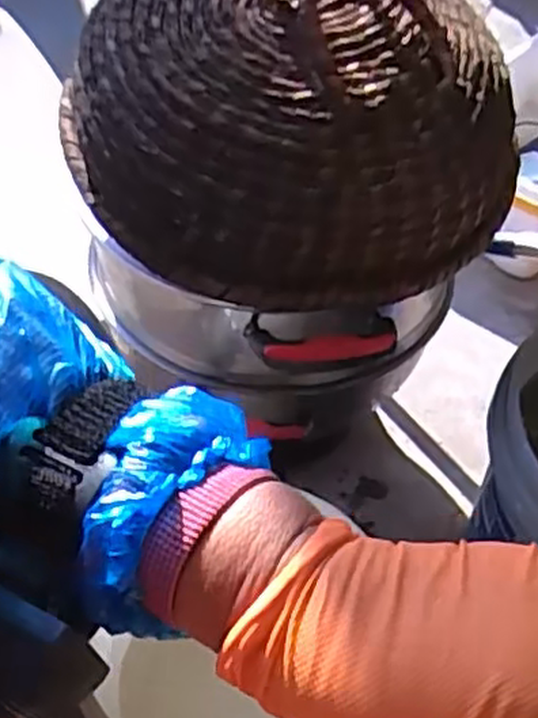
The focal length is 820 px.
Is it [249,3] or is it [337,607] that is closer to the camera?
[337,607]

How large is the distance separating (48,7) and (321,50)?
1.05m

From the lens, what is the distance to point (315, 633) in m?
0.22

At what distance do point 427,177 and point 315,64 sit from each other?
0.09 meters

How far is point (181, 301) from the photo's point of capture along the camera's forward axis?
2.049 feet

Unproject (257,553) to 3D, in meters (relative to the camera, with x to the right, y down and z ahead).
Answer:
(-0.003, 0.057, 0.231)

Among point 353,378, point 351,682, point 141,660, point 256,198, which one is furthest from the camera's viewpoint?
point 141,660

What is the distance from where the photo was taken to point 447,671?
0.20 m

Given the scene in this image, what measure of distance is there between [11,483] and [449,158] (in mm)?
363

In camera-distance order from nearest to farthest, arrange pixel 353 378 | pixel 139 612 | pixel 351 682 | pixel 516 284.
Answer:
pixel 351 682, pixel 139 612, pixel 353 378, pixel 516 284

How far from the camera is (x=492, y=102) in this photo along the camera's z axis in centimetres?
55.6

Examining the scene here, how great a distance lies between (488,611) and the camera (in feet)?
0.69

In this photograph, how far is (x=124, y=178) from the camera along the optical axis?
1.736 ft

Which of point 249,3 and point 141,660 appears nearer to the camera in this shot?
point 249,3

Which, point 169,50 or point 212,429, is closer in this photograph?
point 212,429

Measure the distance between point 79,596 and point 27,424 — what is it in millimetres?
56

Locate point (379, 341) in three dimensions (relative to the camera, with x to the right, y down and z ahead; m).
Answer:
(0.071, -0.009, 0.533)

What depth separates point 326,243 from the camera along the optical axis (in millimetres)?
504

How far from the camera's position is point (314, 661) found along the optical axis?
21.4 cm

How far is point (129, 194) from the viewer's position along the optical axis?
1.746 ft

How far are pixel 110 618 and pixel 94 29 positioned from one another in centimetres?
41.7

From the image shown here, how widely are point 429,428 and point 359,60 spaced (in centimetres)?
45.2

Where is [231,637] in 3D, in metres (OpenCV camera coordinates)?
(-0.011, 0.080, 0.224)
